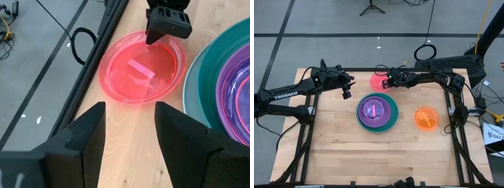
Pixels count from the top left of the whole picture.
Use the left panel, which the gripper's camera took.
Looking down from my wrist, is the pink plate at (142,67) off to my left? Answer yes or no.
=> No
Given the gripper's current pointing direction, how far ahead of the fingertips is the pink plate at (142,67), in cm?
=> Approximately 25.3 centimeters
